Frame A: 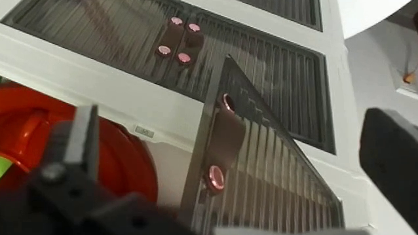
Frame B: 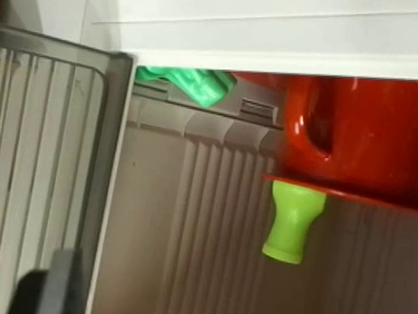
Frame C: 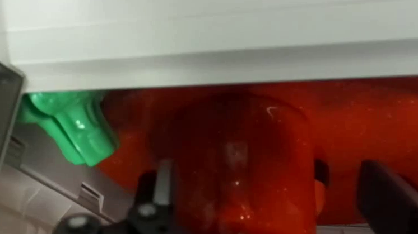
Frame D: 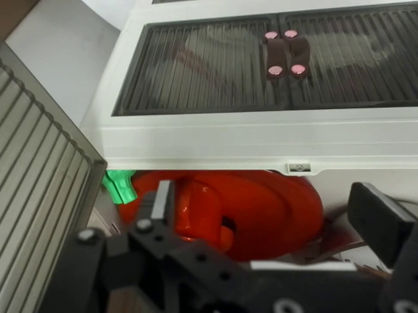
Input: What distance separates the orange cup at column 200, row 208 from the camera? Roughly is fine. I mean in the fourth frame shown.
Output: 354 millimeters
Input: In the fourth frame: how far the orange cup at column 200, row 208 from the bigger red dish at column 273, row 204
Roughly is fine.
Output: 92 millimeters
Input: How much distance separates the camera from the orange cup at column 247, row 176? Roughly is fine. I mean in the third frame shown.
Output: 188 millimeters
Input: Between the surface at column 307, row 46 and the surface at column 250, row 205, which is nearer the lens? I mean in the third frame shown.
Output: The surface at column 307, row 46
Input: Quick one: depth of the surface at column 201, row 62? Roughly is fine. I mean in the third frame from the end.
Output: 286 millimeters
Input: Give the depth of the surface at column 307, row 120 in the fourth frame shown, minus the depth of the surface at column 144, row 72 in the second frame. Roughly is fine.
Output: -55 millimeters
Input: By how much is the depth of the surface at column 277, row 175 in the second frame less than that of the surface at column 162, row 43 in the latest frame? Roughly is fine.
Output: 82 millimeters
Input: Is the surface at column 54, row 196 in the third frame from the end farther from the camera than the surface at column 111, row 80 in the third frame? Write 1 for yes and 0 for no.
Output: 1
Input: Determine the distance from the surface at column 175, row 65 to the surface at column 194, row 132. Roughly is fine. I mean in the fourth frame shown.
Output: 127 millimeters
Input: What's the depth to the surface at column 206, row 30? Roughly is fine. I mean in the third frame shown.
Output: 131 millimeters
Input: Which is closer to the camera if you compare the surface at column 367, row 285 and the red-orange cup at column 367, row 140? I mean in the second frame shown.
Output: The red-orange cup at column 367, row 140
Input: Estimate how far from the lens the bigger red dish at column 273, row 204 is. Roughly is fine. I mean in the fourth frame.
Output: 385 millimeters
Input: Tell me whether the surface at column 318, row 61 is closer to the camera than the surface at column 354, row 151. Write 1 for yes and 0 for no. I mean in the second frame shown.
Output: 1
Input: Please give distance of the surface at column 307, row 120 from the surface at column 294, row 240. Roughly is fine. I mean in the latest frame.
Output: 191 millimeters
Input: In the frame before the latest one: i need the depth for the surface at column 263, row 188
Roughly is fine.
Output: 187 millimeters
